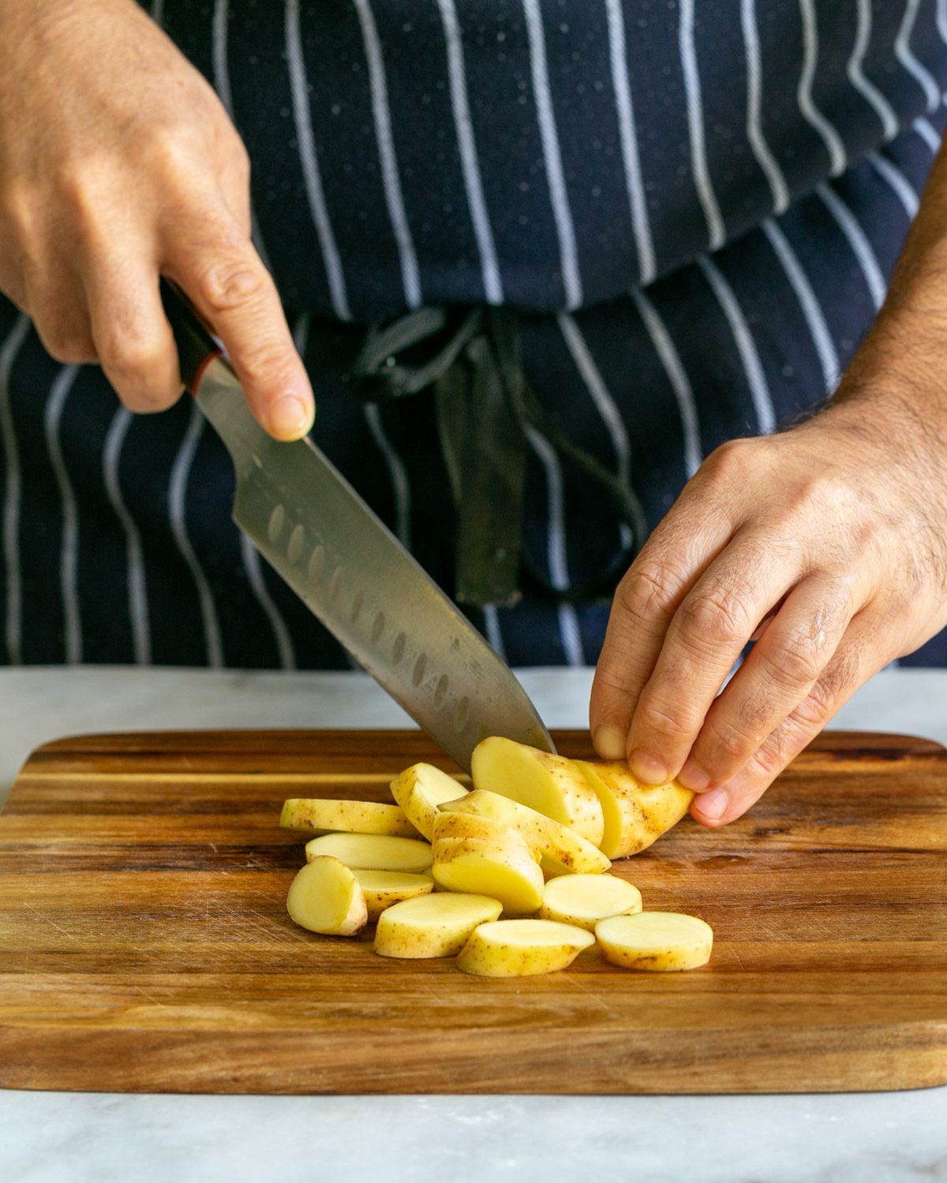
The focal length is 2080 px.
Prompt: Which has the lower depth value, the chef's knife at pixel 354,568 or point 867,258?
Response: chef's knife at pixel 354,568

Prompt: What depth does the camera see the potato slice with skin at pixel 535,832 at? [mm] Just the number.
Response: 701

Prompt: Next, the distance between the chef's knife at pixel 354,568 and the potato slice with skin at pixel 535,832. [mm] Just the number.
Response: 138

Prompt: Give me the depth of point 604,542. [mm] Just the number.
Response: 955

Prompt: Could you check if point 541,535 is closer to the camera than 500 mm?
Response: No

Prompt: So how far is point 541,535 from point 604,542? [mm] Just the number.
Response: 30

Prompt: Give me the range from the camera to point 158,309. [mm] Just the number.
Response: 777

